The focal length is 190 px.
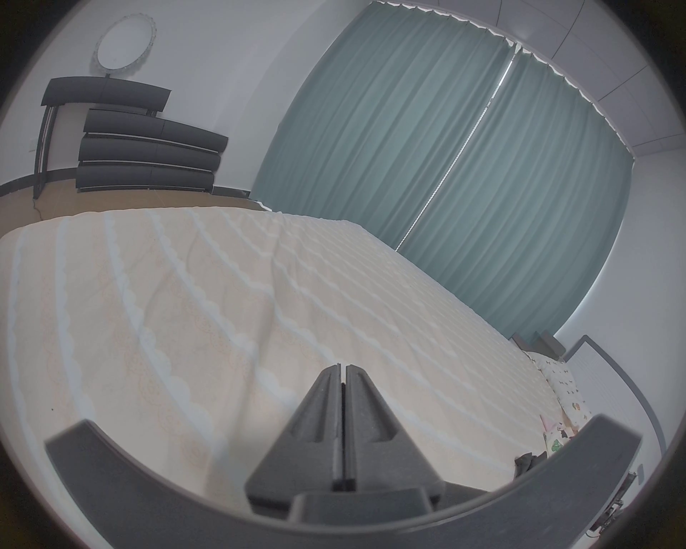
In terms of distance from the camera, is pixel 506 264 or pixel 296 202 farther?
pixel 296 202

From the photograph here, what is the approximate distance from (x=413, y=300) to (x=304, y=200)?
1.447m

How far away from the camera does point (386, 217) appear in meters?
1.395

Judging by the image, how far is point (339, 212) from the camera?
1529mm

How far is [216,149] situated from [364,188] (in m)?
1.344

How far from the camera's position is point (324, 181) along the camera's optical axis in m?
1.506

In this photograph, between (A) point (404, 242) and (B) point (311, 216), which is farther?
(B) point (311, 216)

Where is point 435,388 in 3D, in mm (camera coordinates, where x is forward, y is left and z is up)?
(251, -150, -183)

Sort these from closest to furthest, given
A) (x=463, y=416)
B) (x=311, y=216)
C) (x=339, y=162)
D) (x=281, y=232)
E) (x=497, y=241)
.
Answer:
(x=463, y=416), (x=281, y=232), (x=497, y=241), (x=339, y=162), (x=311, y=216)

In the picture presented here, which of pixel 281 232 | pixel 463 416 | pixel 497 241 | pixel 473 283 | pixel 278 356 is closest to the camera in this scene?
pixel 278 356

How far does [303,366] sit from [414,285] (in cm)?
59.4

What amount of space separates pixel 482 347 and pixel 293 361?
0.673m

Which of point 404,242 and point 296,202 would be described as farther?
point 296,202

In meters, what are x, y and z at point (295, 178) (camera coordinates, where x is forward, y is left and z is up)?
(1.603, 0.437, 0.901)

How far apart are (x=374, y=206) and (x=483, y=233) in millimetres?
862

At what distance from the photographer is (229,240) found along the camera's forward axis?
0.989ft

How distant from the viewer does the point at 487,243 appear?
115.8 centimetres

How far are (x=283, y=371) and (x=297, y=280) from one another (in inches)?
6.72

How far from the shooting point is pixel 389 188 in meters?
1.326

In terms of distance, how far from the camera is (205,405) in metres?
0.103

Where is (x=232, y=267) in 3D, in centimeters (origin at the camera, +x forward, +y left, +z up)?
(25.2, 16.3, 1.0)

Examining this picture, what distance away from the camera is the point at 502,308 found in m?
1.216

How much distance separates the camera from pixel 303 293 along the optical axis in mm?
290
